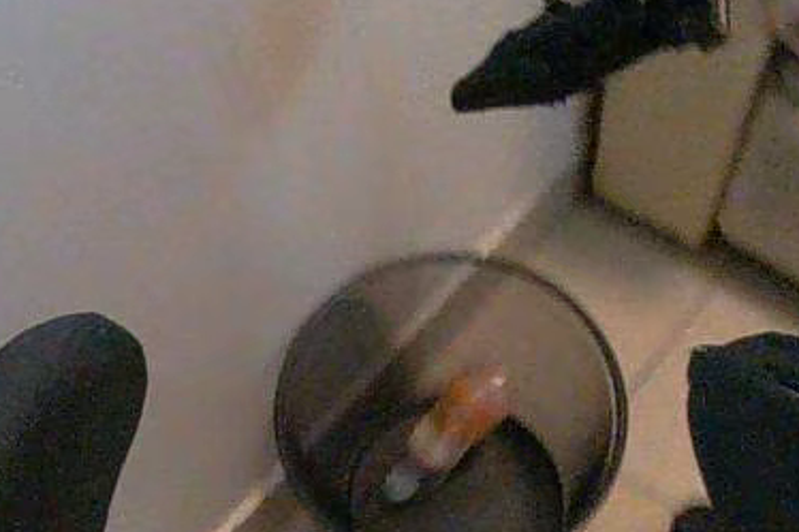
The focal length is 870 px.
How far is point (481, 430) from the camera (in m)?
0.82
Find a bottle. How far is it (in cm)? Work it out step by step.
Pixel: (466, 413)
Opposite edges: (382, 494), (503, 373)
Size in pixels = sqrt((503 - 382)^2 + (494 - 373)^2) = 171 px
Physical size: about 16.3 cm
Depth = focal length * physical size / size in pixels = 870 * 16.3 / 171 = 82.9 cm
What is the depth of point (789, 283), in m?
0.90
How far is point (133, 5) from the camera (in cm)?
37.5
